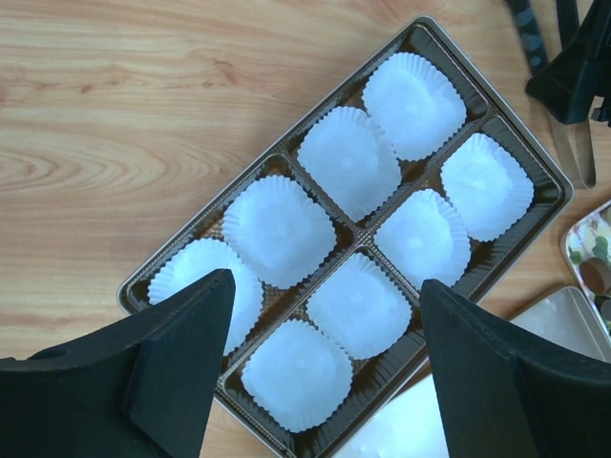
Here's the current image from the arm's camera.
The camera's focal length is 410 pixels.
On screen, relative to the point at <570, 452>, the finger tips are higher.
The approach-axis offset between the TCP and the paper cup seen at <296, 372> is 2.1 inches.
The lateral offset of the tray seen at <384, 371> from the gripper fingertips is 1.8 inches to the right.
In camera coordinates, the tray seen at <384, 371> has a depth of 13.3 inches.
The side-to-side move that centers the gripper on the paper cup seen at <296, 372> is 1.1 inches to the left.
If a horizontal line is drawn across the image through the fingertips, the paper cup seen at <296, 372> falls below it.
